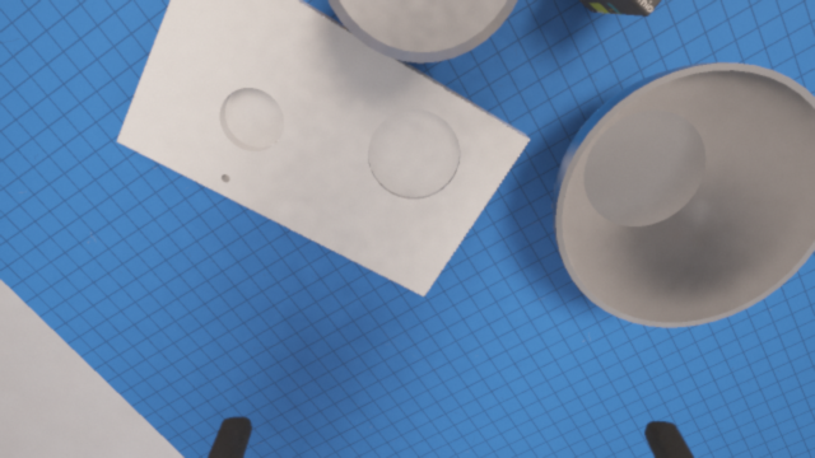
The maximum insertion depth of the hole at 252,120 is 1.0 cm.
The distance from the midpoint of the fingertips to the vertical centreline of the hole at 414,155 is 0.5 cm.
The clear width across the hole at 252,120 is 3.5 cm.
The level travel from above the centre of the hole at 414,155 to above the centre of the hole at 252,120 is 9.1 cm.
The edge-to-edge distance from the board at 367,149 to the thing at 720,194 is 2.3 cm.
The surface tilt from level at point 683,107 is 50 deg.
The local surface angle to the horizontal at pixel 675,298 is 74 deg.
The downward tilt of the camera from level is 67 deg.
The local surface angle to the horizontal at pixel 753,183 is 59 deg.
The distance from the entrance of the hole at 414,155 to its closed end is 0.4 cm.
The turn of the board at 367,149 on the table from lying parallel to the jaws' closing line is 29 deg.
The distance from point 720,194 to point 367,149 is 20.5 cm.
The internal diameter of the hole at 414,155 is 5.2 cm.
